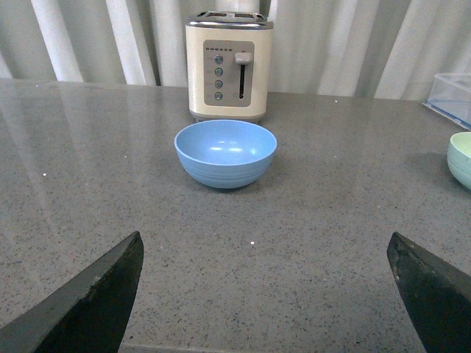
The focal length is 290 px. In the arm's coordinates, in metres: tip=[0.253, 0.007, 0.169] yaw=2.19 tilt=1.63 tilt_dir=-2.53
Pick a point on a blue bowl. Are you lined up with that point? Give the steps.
Blue bowl: at (226, 154)
Going straight down, the gripper lands: below the picture
Error right in the picture: about -0.018 m
Error up in the picture: about 0.332 m
Picture right, in the arm's axes = (cos(yaw), sin(yaw)) = (cos(2.19), sin(2.19)) = (-0.580, 0.814)
Picture up, in the arm's axes = (-sin(yaw), cos(yaw)) = (-0.814, -0.580)
Move = error right * picture right + error up * picture up = -0.018 * (-0.580, 0.814) + 0.332 * (-0.814, -0.580) = (-0.260, -0.207) m
New position = tip + move = (0.253, 0.007) + (-0.260, -0.207) = (-0.007, -0.200) m
Length of the move = sqrt((-0.260)^2 + (-0.207)^2) = 0.332 m
Lined up (within 0.02 m)? 0.332 >= 0.02, so no
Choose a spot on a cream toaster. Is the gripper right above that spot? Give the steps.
Cream toaster: at (229, 66)
Going straight down, the gripper lands: below the picture
Error right in the picture: about -0.017 m
Error up in the picture: about 0.448 m
Picture right, in the arm's axes = (cos(yaw), sin(yaw)) = (cos(2.19), sin(2.19)) = (-0.580, 0.814)
Picture up, in the arm's axes = (-sin(yaw), cos(yaw)) = (-0.814, -0.580)
Move = error right * picture right + error up * picture up = -0.017 * (-0.580, 0.814) + 0.448 * (-0.814, -0.580) = (-0.355, -0.274) m
New position = tip + move = (0.253, 0.007) + (-0.355, -0.274) = (-0.102, -0.267) m
Length of the move = sqrt((-0.355)^2 + (-0.274)^2) = 0.448 m
Lined up (within 0.02 m)? 0.448 >= 0.02, so no
